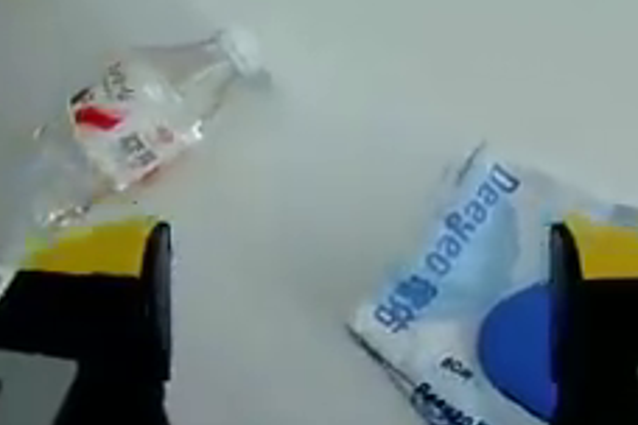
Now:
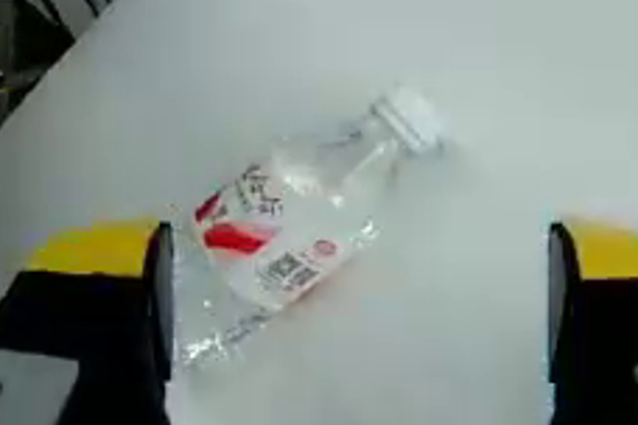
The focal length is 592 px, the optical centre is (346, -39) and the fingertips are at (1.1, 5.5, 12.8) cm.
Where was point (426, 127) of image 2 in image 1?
[253, 58]
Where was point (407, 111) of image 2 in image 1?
[240, 44]
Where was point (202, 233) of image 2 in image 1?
[74, 113]
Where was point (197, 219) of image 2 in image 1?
[71, 104]
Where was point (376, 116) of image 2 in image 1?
[215, 42]
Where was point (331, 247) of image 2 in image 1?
[169, 135]
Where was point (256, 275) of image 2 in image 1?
[109, 148]
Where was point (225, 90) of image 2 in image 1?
[104, 21]
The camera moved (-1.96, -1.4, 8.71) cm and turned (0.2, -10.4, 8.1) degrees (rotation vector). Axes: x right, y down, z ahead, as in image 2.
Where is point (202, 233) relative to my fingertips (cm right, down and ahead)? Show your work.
In image 1: (74, 113)
Lens distortion: large, but it mostly cancels out here
Corrected for the turn = (74, 113) rotated by (-0.2, 10.4, -8.1) degrees = (217, 133)
Shift in y = 133 - 233 = -100 px
Pixels from centre = 133 - (-39) = 172 px
Depth = (focal length * move down - pixels from centre * move ahead) / shift = (592 * (-1.4) - 172 * 8.71) / (-100) = (-828.8 - 1498.12) / (-100) = -2326.92 / (-100) = 23.3 cm
Right of the camera ≈ -6.3 cm
Down from the camera ≈ 11.9 cm
From the fingertips = (right, down, depth) - fingertips = (-6.3, 11.9, 23.3) - (1.1, 5.5, 12.8) = (-7.4, 6.4, 10.5) cm
Between the fingers? no
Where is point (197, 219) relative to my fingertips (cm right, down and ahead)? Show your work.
In image 1: (71, 104)
Lens distortion: large, but it mostly cancels out here
Corrected for the turn = (71, 104) rotated by (-0.2, 10.4, -8.1) degrees = (213, 125)
Shift in y = 125 - 219 = -94 px
Pixels from centre = 125 - (-39) = 164 px
Depth = (focal length * move down - pixels from centre * move ahead) / shift = (592 * (-1.4) - 164 * 8.71) / (-94) = (-828.8 - 1428.44) / (-94) = -2257.24 / (-94) = 24.0 cm
Right of the camera ≈ -6.7 cm
Down from the camera ≈ 11.5 cm
From the fingertips = (right, down, depth) - fingertips = (-6.7, 11.5, 24.0) - (1.1, 5.5, 12.8) = (-7.8, 6.0, 11.2) cm
Between the fingers? no
